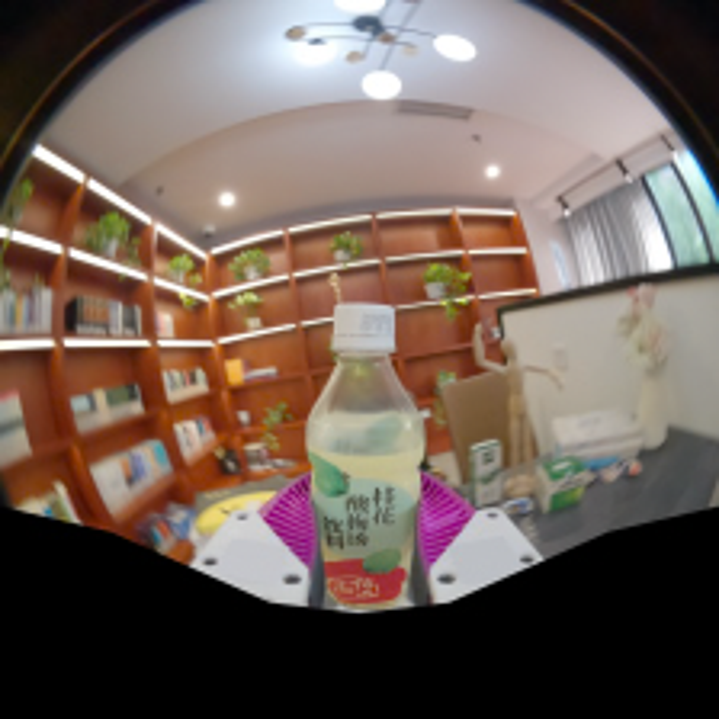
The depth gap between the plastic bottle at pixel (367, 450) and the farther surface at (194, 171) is 125 cm.
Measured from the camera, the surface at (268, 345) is 256 cm away.
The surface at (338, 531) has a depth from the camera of 10 cm.
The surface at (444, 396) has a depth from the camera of 107 cm.
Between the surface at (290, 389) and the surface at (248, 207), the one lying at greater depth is the surface at (290, 389).
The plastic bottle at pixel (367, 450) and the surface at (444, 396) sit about 103 cm from each other.
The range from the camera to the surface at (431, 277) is 229 cm.
